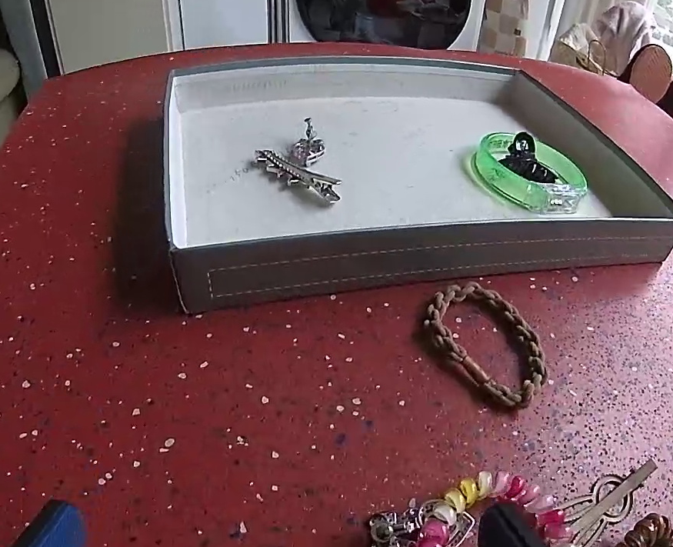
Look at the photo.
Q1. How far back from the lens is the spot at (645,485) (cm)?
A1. 14.8 cm

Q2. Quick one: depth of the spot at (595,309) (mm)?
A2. 215 mm

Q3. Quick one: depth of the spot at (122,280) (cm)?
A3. 20.3 cm

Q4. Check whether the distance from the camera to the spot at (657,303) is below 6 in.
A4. no

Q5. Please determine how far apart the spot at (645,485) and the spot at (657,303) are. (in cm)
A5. 11.8 cm

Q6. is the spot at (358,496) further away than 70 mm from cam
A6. yes

